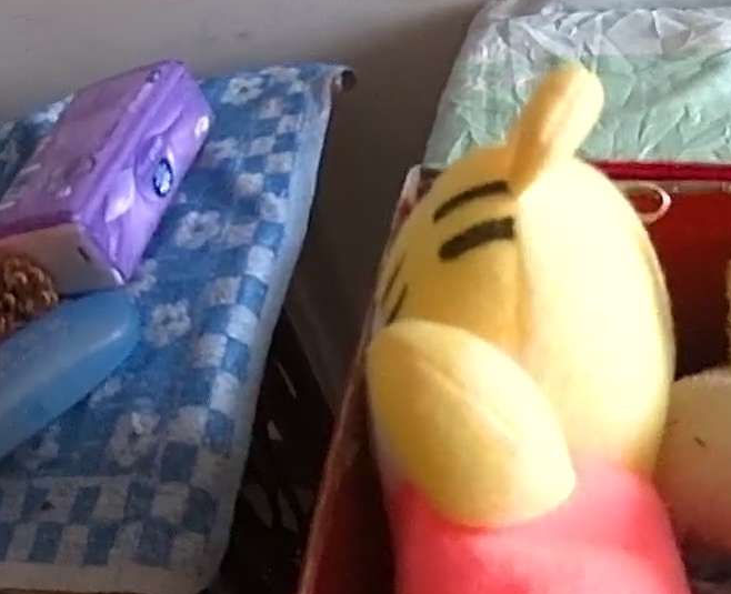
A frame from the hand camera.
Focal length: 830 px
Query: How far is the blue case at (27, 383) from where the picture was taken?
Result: The blue case at (27, 383) sits about 40.7 centimeters away.
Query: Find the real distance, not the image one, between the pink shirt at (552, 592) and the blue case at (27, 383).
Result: 33.7 centimeters or so.
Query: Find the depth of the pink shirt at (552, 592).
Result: About 14.6 centimeters.
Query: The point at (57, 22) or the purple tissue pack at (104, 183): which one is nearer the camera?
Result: That would be the purple tissue pack at (104, 183).
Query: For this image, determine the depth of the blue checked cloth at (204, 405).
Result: 40.3 centimeters, roughly.
